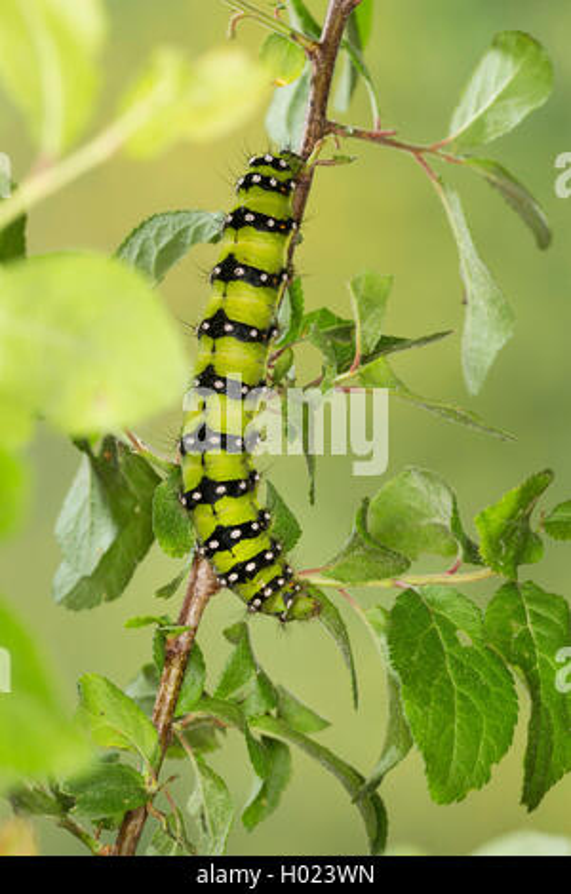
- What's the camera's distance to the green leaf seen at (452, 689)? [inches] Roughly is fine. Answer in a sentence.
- Seen from the camera, the green leaf seen at (452, 689) lies at a depth of 8 in.
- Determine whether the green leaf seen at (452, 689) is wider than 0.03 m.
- no
